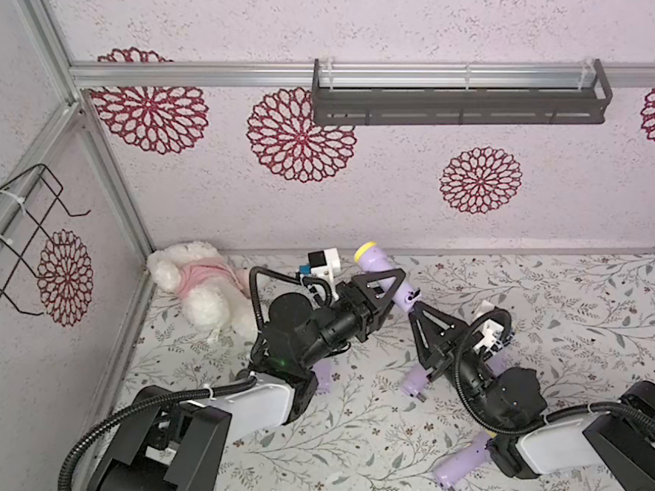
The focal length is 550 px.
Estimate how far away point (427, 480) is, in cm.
90.5
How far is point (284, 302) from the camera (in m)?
0.71
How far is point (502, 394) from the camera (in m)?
0.69
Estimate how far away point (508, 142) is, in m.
1.07
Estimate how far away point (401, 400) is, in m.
1.00
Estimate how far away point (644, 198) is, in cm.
117.3
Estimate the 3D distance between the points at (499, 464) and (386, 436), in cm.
25.4
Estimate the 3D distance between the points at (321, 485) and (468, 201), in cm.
65.3
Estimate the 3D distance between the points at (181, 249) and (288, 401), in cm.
55.5
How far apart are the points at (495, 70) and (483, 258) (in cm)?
41.6
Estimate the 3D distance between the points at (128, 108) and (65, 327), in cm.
40.8
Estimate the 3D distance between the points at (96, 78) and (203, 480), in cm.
76.6
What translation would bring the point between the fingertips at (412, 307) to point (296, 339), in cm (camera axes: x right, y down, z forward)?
-15.2, 3.9, -12.0
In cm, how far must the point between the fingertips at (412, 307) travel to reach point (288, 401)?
23.9
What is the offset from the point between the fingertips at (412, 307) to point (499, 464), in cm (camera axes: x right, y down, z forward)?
11.5, 21.4, -6.6
